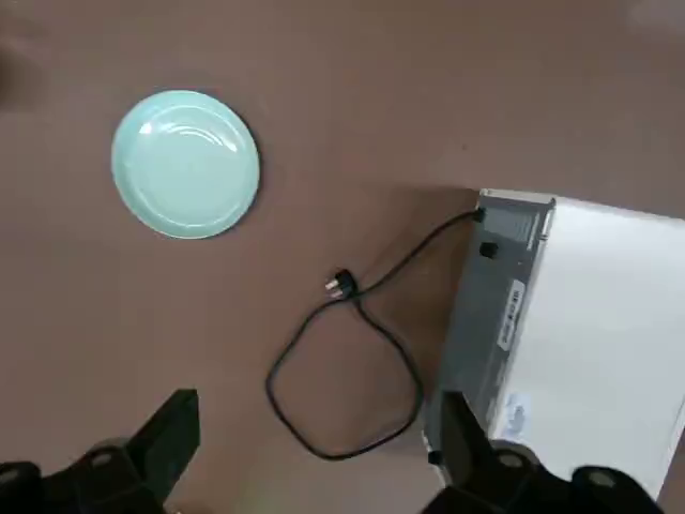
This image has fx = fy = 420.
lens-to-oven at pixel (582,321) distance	15.3 inches
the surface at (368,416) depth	24.7 inches
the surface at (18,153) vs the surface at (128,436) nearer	the surface at (18,153)
